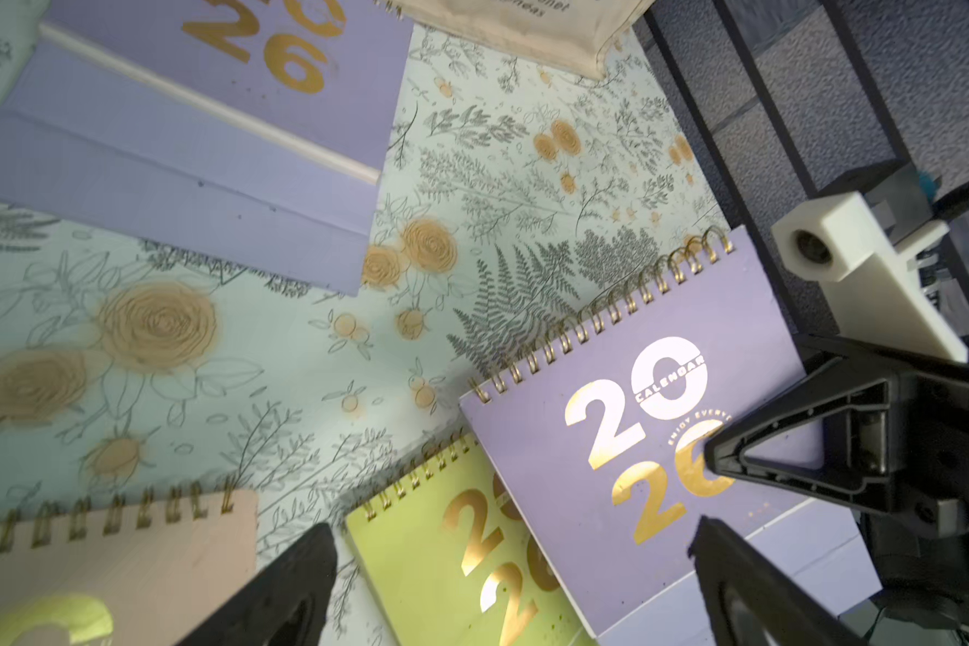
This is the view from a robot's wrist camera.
Operator: A horizontal line sweeps down the photo from the top edge. Which of the yellow-green calendar at <458, 571> or the lilac calendar at <592, 432> does it touch first?
Robot: the lilac calendar
Operator: If the photo is trimmed a little at a time from the bottom, which of the yellow-green calendar at <458, 571> or the lilac calendar at <592, 432> gets cut off first?
Robot: the yellow-green calendar
